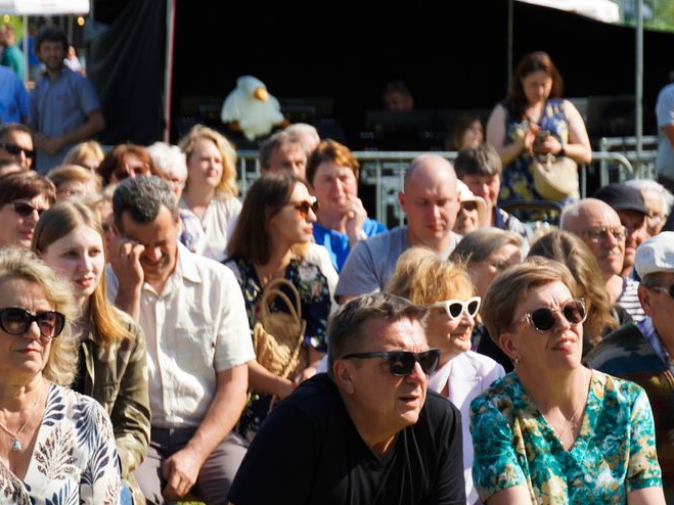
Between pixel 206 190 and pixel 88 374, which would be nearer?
pixel 88 374

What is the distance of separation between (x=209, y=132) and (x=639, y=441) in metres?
7.66

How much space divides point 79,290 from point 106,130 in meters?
12.0

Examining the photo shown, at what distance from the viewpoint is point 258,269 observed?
11.1m

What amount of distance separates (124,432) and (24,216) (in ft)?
7.09

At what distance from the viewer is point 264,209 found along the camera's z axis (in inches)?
430

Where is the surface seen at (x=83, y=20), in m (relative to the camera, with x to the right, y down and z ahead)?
(-4.94, -4.52, 51.90)

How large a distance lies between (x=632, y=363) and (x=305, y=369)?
3077mm

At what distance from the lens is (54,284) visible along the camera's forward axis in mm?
7142

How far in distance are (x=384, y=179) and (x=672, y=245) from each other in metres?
11.4

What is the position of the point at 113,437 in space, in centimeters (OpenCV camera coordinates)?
(-61, 50, 722)

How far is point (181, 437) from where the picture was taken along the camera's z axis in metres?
9.85

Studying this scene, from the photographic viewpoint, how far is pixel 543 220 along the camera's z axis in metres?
15.8

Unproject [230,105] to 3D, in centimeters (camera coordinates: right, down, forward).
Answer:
(-83, -115, 2092)

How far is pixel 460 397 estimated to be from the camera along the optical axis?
8.64m

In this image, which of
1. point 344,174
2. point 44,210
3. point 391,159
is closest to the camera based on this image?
point 44,210

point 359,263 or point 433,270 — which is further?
point 359,263

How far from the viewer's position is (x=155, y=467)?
31.4ft

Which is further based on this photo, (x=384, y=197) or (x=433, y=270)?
(x=384, y=197)

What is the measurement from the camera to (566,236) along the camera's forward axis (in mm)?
9457

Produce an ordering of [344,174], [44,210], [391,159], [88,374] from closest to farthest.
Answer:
1. [88,374]
2. [44,210]
3. [344,174]
4. [391,159]

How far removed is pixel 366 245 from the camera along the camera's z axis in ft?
37.1

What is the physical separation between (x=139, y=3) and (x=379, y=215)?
2447 millimetres
